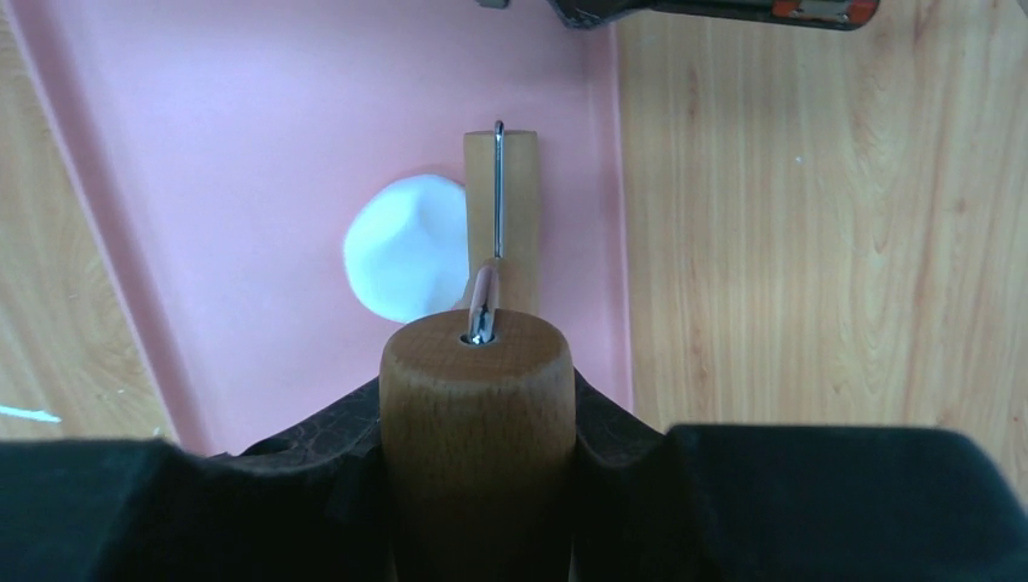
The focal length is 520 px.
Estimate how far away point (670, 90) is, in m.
0.244
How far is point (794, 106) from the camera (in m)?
0.258
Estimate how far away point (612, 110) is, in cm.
24.0
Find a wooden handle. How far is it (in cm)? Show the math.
Location: (477, 399)
Endpoints: (384, 448), (574, 443)
Apparent span = √((574 − 384)² + (448 − 443)²) = 190 px
Actual span ≈ 3.2 cm
Distance from the camera = focal length × actual span ÷ apparent span = 520 × 3.2 ÷ 190 = 8.8 cm
